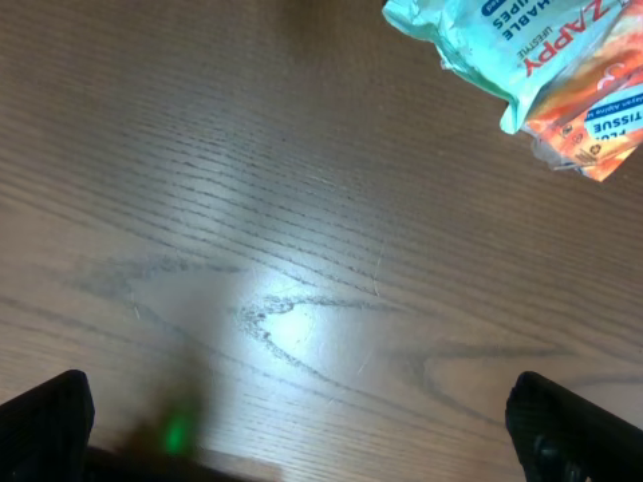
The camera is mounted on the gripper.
If the wrist camera were aimed at the orange packet near [626, 91], which way should it pan to aim at the teal packet near [511, 42], right or left? left
Moving a pointer rightward across the image, is the teal packet near [511, 42] reached after the orange packet near [626, 91]? no
